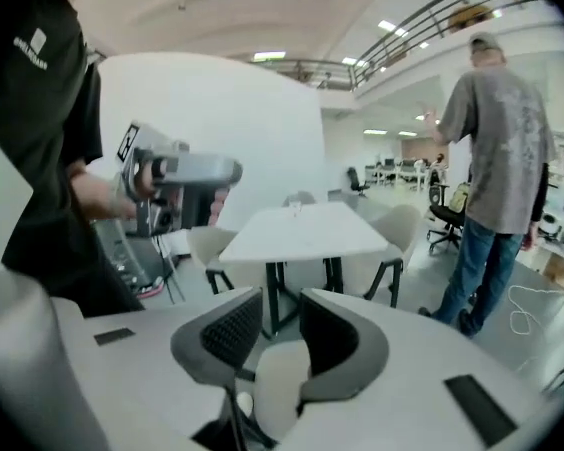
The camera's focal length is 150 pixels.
1. Estimate how far the spot at pixel [398, 270] lies from the spot at pixel [321, 135] in the physical scene.
1.80 m
2. What's the camera-distance offset of the spot at pixel [391, 228] beyond the spot at pixel [398, 270]?
0.24 m
3. Estimate the camera's range to the spot at pixel [321, 135].
1.75 m
4. For the spot at pixel [193, 275] and the spot at pixel [353, 171], which is farther from the camera?
The spot at pixel [353, 171]
5. Would you say the spot at pixel [331, 215] or the spot at pixel [316, 191] is farther from the camera?
The spot at pixel [316, 191]
